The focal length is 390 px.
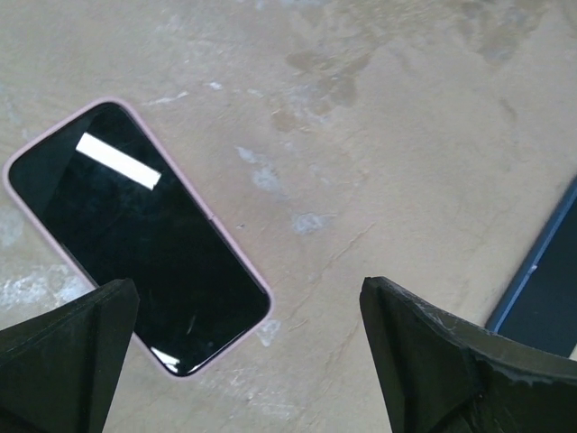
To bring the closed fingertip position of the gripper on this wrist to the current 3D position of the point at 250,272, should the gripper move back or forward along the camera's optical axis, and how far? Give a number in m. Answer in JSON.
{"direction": "forward", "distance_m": 0.072}

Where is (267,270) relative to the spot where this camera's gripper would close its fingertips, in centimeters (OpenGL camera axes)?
(0.2, -0.6, -8.6)

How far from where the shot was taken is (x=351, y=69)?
23.9 centimetres

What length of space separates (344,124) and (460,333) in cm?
17.2

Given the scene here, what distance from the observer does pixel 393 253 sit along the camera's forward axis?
0.254 m

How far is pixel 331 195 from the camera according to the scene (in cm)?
24.1

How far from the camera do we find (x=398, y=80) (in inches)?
9.75

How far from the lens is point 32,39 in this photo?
0.634ft

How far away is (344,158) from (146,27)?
0.442ft

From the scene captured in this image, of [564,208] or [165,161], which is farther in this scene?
[564,208]

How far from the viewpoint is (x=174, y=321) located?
0.683 ft

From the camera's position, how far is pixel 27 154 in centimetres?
18.5

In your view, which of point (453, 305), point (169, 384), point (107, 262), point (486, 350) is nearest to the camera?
point (486, 350)

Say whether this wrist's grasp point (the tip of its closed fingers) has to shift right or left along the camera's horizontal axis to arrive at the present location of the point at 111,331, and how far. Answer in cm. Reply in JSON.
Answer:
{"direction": "left", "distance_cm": 4.2}

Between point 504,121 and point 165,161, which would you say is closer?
point 165,161

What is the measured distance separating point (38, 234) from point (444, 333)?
0.664ft

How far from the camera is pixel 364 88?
24.2cm

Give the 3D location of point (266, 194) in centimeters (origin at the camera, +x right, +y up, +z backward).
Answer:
(-1.3, 1.3, -23.0)

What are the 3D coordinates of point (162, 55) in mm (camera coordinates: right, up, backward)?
(-69, 89, -210)

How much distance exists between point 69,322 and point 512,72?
0.978 ft

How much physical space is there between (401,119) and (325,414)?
195 millimetres

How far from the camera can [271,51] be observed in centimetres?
22.6

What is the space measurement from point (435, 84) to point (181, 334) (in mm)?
220

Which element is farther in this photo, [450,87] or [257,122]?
[450,87]

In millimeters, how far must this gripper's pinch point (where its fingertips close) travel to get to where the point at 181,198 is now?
81

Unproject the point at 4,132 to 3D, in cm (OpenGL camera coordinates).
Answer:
(-14.7, 4.4, -19.2)

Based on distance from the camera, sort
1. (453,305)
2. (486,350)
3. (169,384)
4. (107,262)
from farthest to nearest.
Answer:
1. (453,305)
2. (169,384)
3. (107,262)
4. (486,350)
